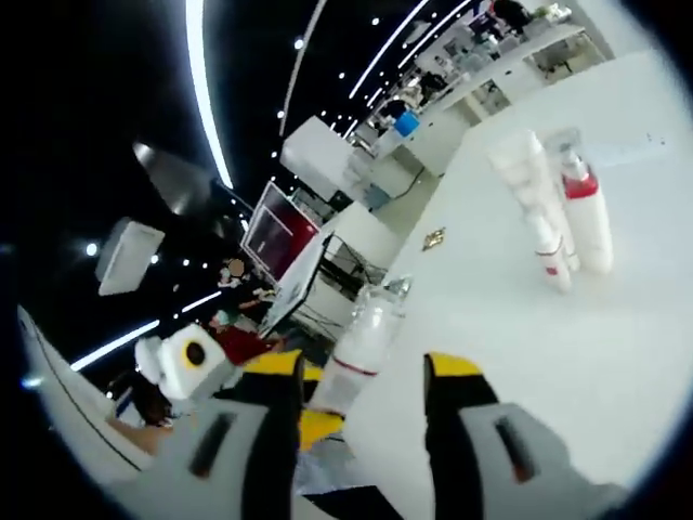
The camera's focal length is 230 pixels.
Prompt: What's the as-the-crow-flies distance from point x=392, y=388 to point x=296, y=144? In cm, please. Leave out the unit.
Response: 498.9

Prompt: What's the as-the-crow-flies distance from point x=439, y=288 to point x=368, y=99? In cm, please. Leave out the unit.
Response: 573.3

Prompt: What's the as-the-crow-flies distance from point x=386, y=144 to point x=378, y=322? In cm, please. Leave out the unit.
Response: 362.6

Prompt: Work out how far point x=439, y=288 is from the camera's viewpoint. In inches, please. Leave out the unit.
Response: 16.1

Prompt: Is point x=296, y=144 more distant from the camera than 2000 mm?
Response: yes

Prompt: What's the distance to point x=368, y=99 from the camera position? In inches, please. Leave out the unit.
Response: 182.8

